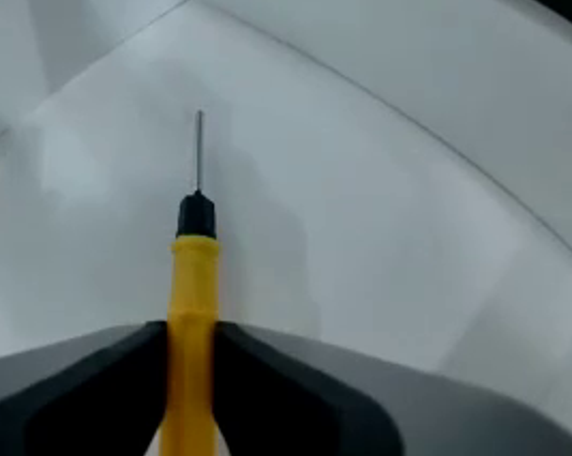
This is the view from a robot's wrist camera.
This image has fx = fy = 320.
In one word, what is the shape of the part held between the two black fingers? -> Cylindrical
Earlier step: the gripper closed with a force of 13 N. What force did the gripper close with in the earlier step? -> 13 N
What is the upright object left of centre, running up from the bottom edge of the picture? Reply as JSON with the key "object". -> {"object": "yellow and black tool with a thin metal shaft, like a screwdriver"}
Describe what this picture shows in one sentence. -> A gripper with black fingers holds a yellow-handled tool with a black collar and a thin metal shaft, in front of plain white surfaces.
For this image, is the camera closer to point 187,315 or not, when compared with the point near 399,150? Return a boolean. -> True
